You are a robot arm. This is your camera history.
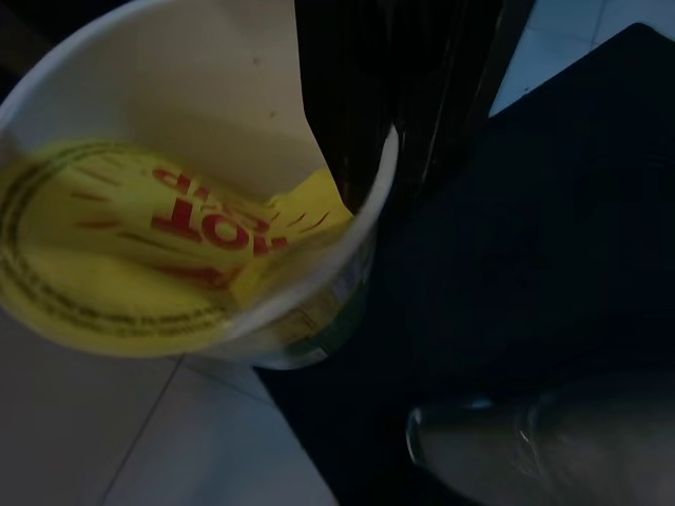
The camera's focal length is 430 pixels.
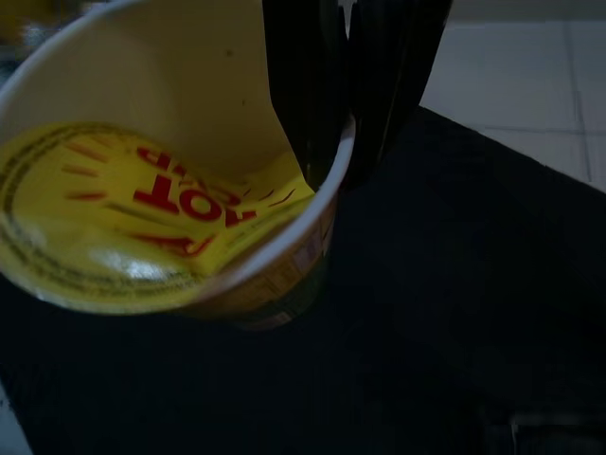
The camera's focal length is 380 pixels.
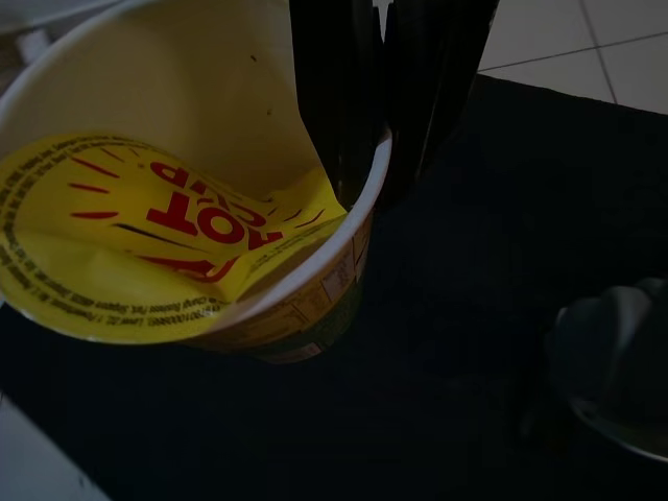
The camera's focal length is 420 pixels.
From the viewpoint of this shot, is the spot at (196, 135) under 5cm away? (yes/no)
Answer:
no
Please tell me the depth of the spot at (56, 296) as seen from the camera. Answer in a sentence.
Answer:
The distance from the camera to the spot at (56, 296) comes out to 6.0cm.
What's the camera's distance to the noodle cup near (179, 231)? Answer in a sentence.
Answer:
Relative to the camera, the noodle cup near (179, 231) sits at a depth of 9.9cm.
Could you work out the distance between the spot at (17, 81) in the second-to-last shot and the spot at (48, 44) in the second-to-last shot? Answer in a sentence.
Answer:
The real-world distance between the spot at (17, 81) in the second-to-last shot and the spot at (48, 44) in the second-to-last shot is approximately 1.2cm.
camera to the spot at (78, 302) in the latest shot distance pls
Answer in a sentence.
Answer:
The depth at the spot at (78, 302) in the latest shot is 6.0cm.
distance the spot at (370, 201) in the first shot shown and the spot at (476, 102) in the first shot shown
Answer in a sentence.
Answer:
The segment joining the spot at (370, 201) in the first shot shown and the spot at (476, 102) in the first shot shown has a length of 2.3cm.
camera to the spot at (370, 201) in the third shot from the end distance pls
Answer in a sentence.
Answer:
The camera sees the spot at (370, 201) in the third shot from the end at a depth of 7.2cm.
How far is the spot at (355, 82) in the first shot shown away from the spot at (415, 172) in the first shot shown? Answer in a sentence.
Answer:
The distance separating the spot at (355, 82) in the first shot shown and the spot at (415, 172) in the first shot shown is roughly 2.0cm.
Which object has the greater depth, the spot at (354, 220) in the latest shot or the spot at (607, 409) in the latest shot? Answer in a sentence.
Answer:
Of the pair the spot at (354, 220) in the latest shot and the spot at (607, 409) in the latest shot, the one farther out is the spot at (607, 409) in the latest shot.
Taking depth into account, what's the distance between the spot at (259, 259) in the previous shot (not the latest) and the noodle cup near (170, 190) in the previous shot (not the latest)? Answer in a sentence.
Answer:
The distance of the spot at (259, 259) in the previous shot (not the latest) from the noodle cup near (170, 190) in the previous shot (not the latest) is about 5.0cm.
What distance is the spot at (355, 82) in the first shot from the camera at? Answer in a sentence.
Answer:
The estimated depth of the spot at (355, 82) in the first shot from the camera is 6.6cm.
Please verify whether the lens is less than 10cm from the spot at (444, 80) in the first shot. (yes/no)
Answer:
yes
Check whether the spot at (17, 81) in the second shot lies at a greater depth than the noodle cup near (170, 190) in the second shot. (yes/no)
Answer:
no
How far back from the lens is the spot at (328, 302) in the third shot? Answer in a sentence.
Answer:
The camera is separated from the spot at (328, 302) in the third shot by 8.5cm.
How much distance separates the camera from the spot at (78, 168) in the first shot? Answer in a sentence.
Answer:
The picture puts the spot at (78, 168) in the first shot at a depth of 9.6cm.
